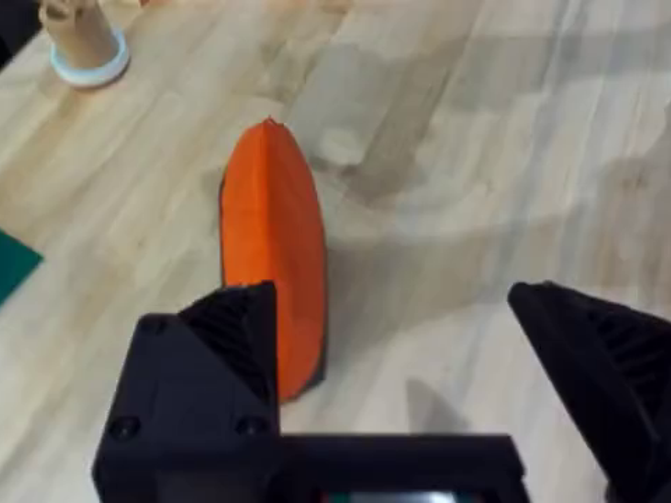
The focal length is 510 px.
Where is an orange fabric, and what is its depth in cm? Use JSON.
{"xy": [273, 229], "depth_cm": 35.8}
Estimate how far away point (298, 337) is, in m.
0.35
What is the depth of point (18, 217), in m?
0.48
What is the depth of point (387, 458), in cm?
8.6
